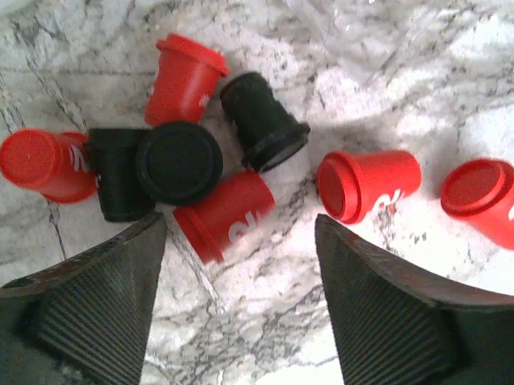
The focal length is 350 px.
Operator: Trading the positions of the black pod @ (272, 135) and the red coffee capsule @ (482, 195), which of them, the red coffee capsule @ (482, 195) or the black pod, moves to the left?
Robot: The red coffee capsule.
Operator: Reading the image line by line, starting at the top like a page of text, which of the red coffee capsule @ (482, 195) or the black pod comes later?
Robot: The red coffee capsule.
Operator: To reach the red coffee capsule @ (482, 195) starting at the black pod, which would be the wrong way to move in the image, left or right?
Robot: Left.
